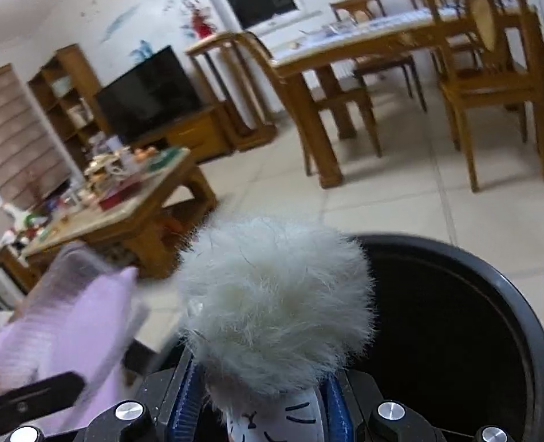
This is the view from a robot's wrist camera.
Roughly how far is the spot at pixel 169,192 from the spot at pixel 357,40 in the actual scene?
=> That's roughly 1.4 metres.
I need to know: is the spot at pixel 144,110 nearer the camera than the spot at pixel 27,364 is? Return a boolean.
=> False
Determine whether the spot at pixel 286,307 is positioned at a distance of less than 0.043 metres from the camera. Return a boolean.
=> False
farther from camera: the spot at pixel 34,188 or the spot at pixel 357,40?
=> The farther one is the spot at pixel 34,188.
